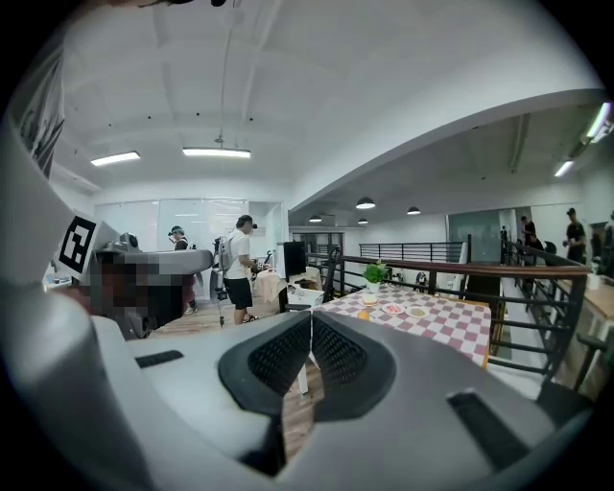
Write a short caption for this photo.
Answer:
Gripper's view of a busy indoor workspace
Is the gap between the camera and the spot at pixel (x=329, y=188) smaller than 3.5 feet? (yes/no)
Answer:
No.
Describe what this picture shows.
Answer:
A fisheye view over a gripper's jaws shows a bright indoor workspace with several people, a table with a checkered cloth, and dark railings.
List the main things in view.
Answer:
In view are gripper jaws, a checkered tablecloth on a table, a green potted plant, dark railings, ceiling lights and several people.
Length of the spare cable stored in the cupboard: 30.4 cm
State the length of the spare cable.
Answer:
The spare cable is 30.4 cm long.
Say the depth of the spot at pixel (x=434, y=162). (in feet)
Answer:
10.7 feet.
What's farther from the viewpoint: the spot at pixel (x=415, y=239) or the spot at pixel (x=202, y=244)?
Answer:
The spot at pixel (x=415, y=239).
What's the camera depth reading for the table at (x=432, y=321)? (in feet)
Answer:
2.0 feet.
